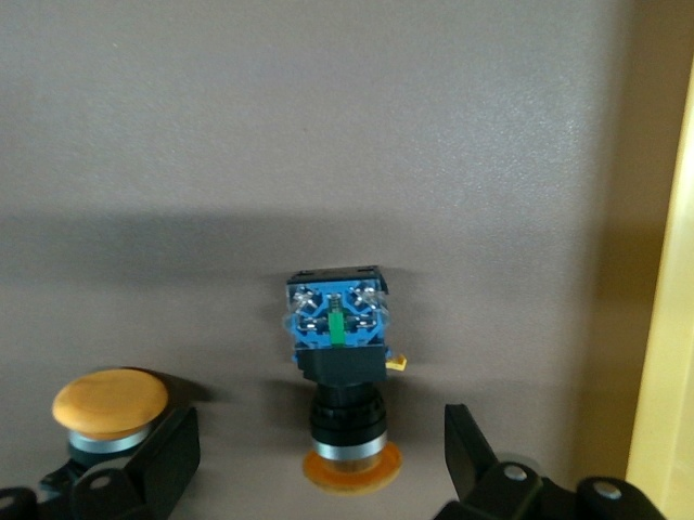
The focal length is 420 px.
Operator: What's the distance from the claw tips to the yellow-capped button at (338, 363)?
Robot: 3 cm
